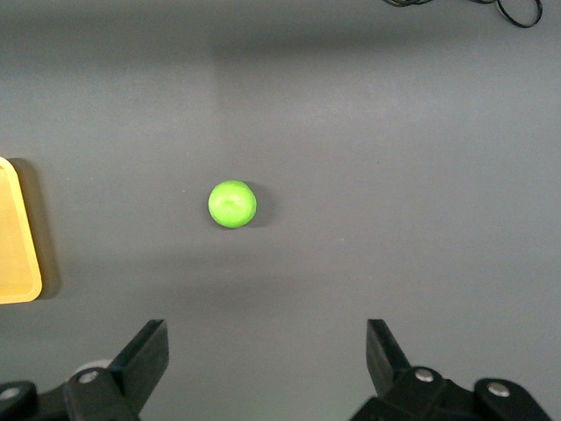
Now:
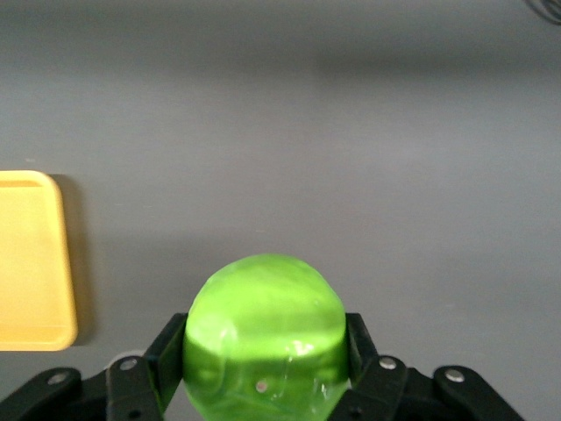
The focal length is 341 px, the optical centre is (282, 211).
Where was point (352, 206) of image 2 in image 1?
[254, 166]
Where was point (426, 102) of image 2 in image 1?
[304, 77]
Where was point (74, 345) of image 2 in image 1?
[41, 297]
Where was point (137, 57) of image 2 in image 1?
[70, 58]
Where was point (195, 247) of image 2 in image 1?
[133, 210]
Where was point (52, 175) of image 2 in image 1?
[12, 160]
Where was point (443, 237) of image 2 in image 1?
[331, 186]
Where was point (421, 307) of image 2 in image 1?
[319, 245]
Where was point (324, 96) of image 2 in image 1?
[222, 79]
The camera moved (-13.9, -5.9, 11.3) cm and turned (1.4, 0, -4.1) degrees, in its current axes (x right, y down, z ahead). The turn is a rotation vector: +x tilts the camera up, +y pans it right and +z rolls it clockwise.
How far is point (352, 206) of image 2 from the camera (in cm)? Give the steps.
In image 1: (254, 166)
Lens distortion: small
Without the rotation = (254, 166) rotated by (-1.4, 0, 4.1) degrees = (257, 173)
Parallax in x = 257 - 352 = -95 px
Pixels from centre = 257 - 282 = -25 px
Depth = (focal length * move right - pixels from centre * move ahead) / parallax = (341 * (-13.9) - (-25) * 11.3) / (-95) = (-4739.9 - (-282.5)) / (-95) = -4457.4 / (-95) = 46.9 cm
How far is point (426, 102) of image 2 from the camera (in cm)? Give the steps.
In image 1: (304, 77)
Lens distortion: small
Without the rotation = (304, 77) rotated by (-1.4, 0, 4.1) degrees = (313, 88)
Parallax in x = 313 - 426 = -113 px
Pixels from centre = 313 - 282 = 31 px
Depth = (focal length * move right - pixels from centre * move ahead) / parallax = (341 * (-13.9) - 31 * 11.3) / (-113) = (-4739.9 - 350.3) / (-113) = -5090.2 / (-113) = 45.0 cm
